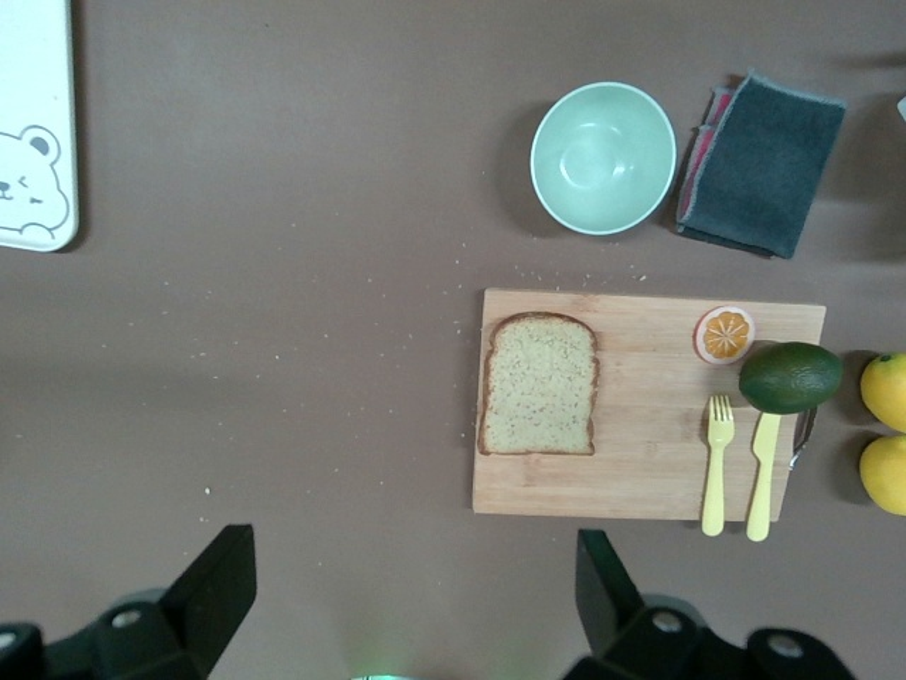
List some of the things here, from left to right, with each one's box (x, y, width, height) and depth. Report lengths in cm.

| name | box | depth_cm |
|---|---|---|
| white bear tray | [0, 0, 78, 251] | 50.1 |
| wooden cutting board | [473, 289, 352, 232] | 56.1 |
| bread slice | [478, 312, 121, 143] | 52.3 |
| mint green bowl | [531, 82, 146, 153] | 48.4 |
| dark teal cloth | [678, 74, 167, 184] | 48.6 |
| orange slice | [695, 306, 60, 58] | 52.1 |
| yellow fork | [702, 395, 33, 142] | 54.0 |
| green avocado | [739, 341, 103, 74] | 47.5 |
| yellow knife | [746, 412, 35, 129] | 54.9 |

